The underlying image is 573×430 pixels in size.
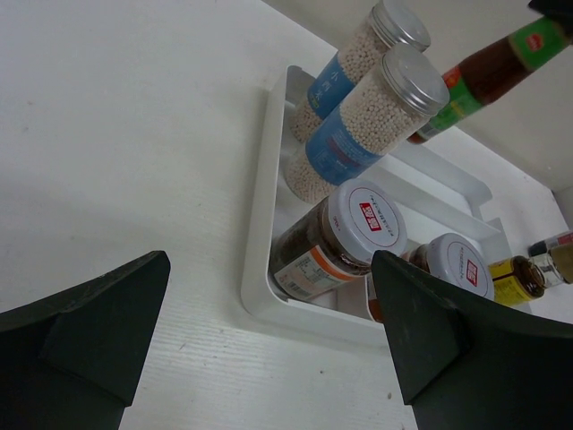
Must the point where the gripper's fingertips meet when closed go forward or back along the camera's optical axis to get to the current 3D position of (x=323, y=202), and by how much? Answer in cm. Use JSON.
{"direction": "forward", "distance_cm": 9.0}

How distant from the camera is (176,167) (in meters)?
0.288

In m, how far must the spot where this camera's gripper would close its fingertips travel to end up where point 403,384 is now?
0.069

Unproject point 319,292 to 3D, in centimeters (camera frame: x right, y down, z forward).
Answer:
(3.0, 5.5, 26.6)

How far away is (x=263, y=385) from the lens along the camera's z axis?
0.793 feet

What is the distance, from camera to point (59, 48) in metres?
0.283

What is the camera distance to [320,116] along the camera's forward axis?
13.85 inches

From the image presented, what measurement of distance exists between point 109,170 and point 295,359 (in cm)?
19.8

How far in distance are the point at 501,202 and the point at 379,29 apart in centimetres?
46.1

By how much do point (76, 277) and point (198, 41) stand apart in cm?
28.4

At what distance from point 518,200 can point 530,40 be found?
43.8cm

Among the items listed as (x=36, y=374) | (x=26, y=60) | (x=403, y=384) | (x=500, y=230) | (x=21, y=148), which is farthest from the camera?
(x=500, y=230)

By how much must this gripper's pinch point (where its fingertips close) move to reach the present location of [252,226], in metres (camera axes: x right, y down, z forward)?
(-0.018, -0.012, 0.142)

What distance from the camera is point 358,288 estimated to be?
285 mm

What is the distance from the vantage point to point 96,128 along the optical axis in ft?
0.875

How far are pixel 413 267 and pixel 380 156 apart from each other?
7.33 inches

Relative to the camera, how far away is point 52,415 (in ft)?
0.260

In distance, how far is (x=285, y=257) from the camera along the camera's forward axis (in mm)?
265

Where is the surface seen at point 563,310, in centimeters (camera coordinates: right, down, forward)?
(43.8, 13.9, 53.3)

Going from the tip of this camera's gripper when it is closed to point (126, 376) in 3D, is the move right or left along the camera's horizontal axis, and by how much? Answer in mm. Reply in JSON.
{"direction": "left", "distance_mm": 45}

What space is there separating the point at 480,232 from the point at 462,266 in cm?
25.5

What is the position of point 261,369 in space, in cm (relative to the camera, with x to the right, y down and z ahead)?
(-1.3, 10.6, 24.6)

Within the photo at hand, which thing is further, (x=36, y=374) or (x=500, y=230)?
(x=500, y=230)

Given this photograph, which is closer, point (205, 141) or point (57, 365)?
point (57, 365)

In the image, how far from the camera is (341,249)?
0.728ft

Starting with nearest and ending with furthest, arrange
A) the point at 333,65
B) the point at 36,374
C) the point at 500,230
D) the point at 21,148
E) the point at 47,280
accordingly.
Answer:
the point at 36,374 → the point at 47,280 → the point at 21,148 → the point at 333,65 → the point at 500,230

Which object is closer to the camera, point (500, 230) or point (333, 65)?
point (333, 65)
